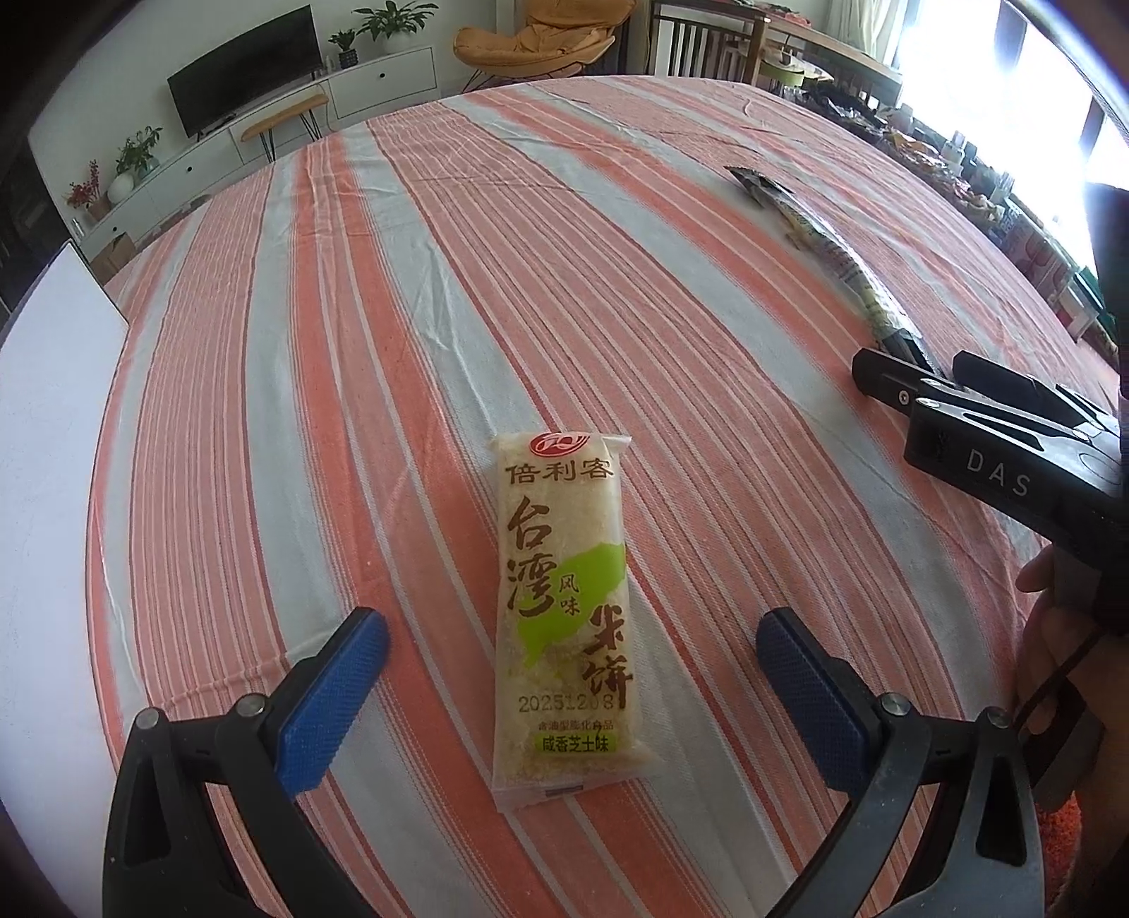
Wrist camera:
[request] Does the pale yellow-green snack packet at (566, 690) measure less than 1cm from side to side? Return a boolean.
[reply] False
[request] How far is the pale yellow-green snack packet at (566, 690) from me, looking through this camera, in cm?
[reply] 9.2cm
